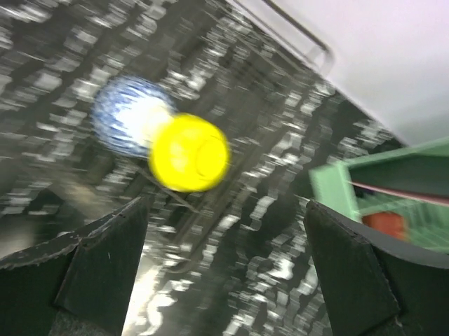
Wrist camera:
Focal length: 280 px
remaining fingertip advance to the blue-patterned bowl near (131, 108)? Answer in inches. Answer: 8.2 in
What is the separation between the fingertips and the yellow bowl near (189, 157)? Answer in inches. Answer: 8.3 in
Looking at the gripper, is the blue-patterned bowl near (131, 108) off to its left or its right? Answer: left
